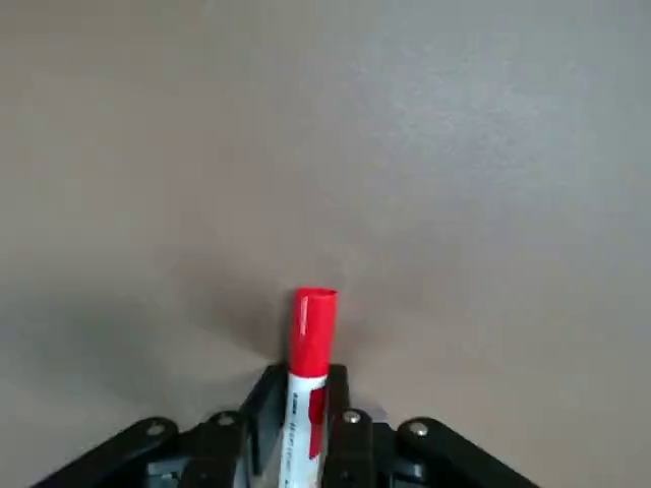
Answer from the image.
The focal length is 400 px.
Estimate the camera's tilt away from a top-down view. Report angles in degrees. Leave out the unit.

5

